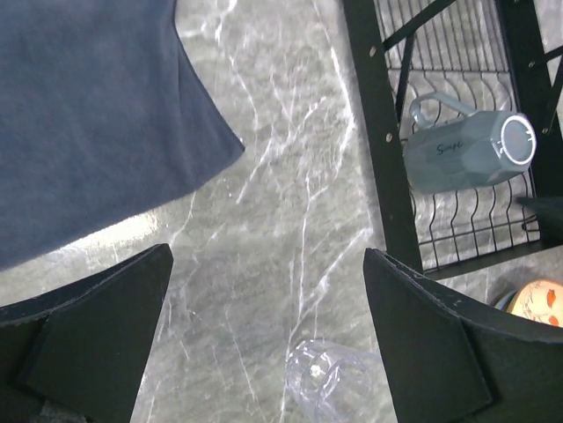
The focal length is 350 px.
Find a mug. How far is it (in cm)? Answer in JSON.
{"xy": [481, 149], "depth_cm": 32.4}
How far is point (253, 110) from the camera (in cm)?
37.3
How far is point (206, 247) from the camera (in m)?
0.340
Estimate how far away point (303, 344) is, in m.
0.367
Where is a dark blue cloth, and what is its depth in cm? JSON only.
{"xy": [114, 131], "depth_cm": 31.3}
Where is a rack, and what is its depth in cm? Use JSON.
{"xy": [476, 50], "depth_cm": 51.5}
